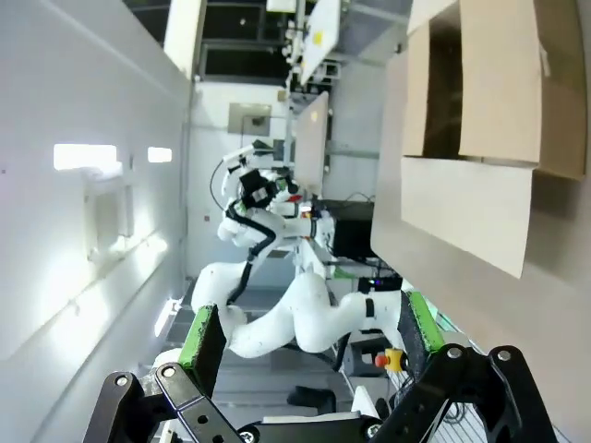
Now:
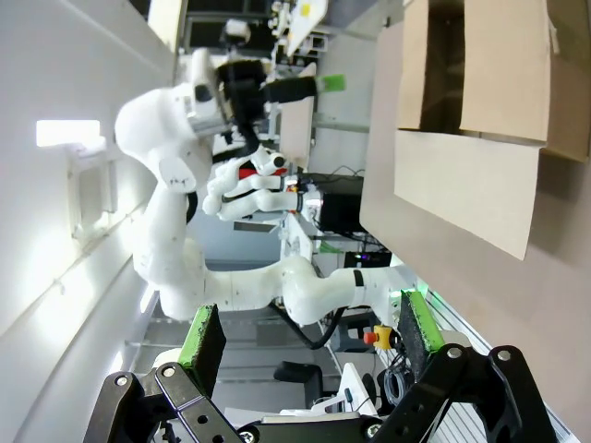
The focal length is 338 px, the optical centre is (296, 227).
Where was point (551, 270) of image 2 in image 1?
[551, 288]
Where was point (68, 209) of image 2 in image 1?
[85, 232]
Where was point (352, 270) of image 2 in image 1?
[362, 293]
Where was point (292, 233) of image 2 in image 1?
[306, 259]
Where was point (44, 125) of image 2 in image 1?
[62, 149]
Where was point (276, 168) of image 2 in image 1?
[290, 195]
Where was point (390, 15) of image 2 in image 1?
[400, 41]
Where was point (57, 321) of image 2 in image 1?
[71, 341]
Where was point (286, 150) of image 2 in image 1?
[300, 177]
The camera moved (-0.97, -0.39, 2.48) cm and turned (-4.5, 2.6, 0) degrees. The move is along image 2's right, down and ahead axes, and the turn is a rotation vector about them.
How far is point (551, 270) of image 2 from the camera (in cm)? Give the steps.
In image 1: (551, 288)
Lens distortion: too large to triangulate
Depth: about 34.5 cm
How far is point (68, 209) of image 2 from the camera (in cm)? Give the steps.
In image 1: (85, 232)
Lens distortion: too large to triangulate
Depth: about 216.6 cm
